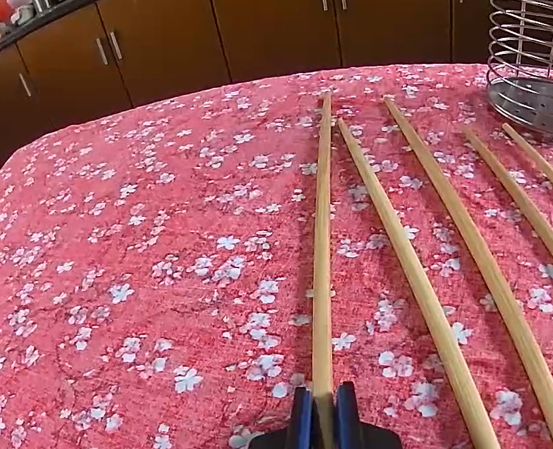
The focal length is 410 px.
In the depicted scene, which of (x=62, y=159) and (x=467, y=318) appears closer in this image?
(x=467, y=318)

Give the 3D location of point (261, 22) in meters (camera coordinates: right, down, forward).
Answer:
(-0.063, -0.642, 1.193)

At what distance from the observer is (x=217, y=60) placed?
1.28 m

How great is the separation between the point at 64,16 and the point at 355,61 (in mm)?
1004

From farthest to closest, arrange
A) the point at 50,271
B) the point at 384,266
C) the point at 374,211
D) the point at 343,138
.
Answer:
1. the point at 343,138
2. the point at 50,271
3. the point at 374,211
4. the point at 384,266

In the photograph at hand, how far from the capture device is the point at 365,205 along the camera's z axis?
189mm

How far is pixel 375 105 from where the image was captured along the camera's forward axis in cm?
26.2

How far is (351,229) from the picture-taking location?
0.577 ft

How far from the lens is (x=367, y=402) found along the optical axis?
0.12 metres

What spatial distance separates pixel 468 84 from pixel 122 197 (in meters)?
0.25

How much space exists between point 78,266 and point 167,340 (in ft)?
0.27

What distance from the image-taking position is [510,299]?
12.7 centimetres

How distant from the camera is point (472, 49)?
46.68 inches

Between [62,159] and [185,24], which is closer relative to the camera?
[62,159]

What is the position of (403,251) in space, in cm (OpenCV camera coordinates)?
(4.9, 1.0, 15.4)

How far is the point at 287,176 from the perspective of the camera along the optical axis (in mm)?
215

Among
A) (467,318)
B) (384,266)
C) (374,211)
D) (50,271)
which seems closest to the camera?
(467,318)

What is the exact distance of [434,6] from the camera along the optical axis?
1109 mm

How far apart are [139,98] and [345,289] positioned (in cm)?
141.1

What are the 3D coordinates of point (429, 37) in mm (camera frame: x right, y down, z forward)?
(470, -631, 1181)

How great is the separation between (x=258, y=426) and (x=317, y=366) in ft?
0.09

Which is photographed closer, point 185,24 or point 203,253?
point 203,253

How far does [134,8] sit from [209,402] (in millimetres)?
1356
